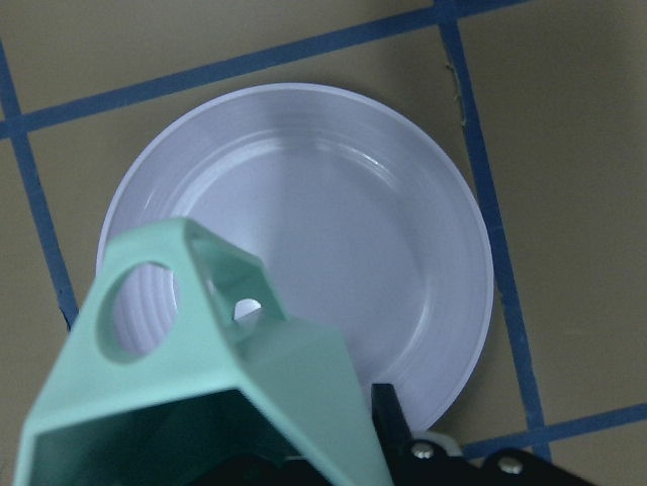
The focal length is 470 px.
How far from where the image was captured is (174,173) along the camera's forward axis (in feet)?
0.795

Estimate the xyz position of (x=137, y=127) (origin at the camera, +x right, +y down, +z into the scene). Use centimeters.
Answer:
(-10.3, -6.4, 25.5)

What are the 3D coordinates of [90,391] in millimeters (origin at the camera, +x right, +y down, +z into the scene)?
(-52, 32, 103)

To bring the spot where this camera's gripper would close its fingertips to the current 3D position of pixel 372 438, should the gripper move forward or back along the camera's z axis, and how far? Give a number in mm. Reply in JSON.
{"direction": "back", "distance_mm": 32}

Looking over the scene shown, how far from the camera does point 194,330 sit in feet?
0.335

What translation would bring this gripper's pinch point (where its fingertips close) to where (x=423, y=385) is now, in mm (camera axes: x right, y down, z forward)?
(39, 17, 90)

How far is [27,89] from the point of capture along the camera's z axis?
255 millimetres

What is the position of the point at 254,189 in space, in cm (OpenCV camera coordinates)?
(-3.9, -3.0, 25.1)

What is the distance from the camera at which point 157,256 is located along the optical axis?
0.125 m

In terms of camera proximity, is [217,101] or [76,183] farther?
[76,183]

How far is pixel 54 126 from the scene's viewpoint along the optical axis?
0.841 ft

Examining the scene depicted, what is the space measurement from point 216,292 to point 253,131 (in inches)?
3.76

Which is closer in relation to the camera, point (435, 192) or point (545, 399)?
point (435, 192)

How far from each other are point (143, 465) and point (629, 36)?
29.4 centimetres

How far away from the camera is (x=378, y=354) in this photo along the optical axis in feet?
0.849

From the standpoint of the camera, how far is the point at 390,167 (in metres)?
0.243

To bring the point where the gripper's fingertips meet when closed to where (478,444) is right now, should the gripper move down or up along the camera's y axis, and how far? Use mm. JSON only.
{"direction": "down", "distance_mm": 57}

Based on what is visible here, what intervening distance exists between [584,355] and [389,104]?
17.7cm

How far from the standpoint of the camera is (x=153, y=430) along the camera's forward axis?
5.65 inches

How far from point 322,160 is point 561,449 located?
0.213 meters

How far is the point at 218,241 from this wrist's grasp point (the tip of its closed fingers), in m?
0.081

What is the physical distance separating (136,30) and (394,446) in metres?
0.242

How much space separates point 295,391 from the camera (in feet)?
0.407
